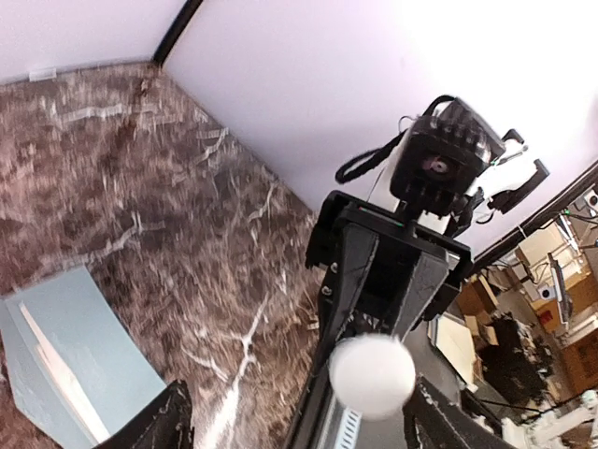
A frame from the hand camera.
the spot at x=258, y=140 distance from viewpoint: 808 millimetres
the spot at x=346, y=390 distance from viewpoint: 79 millimetres
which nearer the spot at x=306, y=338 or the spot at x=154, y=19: the spot at x=306, y=338
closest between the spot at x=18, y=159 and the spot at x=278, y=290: the spot at x=18, y=159
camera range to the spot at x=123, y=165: 463 millimetres
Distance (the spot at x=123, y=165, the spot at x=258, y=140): 409 millimetres
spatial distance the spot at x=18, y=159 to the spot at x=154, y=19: 517 millimetres
